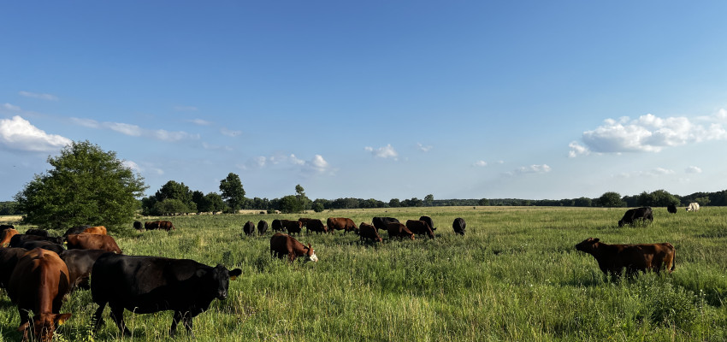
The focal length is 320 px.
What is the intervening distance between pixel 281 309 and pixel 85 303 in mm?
4474

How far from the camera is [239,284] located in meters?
7.75

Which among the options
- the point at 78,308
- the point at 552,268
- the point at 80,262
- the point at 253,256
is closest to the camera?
the point at 78,308

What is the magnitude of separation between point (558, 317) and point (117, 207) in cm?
2962

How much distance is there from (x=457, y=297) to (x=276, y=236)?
781 centimetres

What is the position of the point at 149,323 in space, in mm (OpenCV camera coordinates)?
(-3682, 2624, 5523)

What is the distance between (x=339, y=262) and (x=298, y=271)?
191 centimetres

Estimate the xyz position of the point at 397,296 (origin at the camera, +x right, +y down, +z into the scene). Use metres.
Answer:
(0.76, 2.82, 7.23)

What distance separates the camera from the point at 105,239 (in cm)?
1188

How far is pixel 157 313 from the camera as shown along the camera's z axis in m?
6.13

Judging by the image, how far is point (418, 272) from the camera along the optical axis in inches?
340

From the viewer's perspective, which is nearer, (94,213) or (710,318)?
(710,318)

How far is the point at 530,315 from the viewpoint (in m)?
5.55

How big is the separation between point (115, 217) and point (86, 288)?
20737mm

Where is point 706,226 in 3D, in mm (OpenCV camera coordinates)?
(18835, 3033, 17672)

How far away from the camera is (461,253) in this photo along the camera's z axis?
12148mm

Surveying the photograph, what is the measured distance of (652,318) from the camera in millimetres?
5480

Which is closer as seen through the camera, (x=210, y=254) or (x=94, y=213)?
(x=210, y=254)

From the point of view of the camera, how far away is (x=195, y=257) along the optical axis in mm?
11578

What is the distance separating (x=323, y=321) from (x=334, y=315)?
1.31ft

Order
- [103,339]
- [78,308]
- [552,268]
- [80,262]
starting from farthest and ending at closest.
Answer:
[552,268]
[80,262]
[78,308]
[103,339]

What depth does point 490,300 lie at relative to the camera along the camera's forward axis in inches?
250

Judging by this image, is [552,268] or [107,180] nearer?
[552,268]
